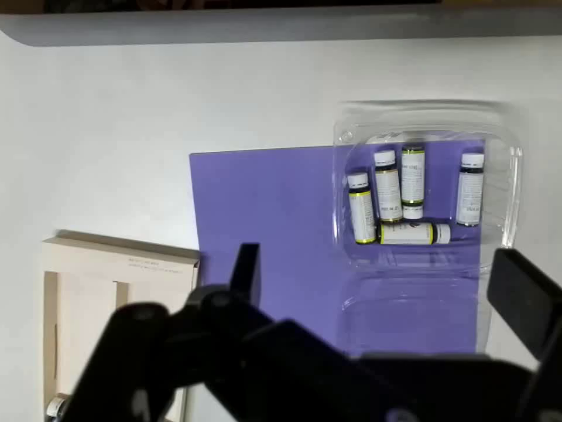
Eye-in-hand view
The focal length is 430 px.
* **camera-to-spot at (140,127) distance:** 48.9cm
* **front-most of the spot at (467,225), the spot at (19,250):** the spot at (467,225)
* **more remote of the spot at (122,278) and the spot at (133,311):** the spot at (122,278)
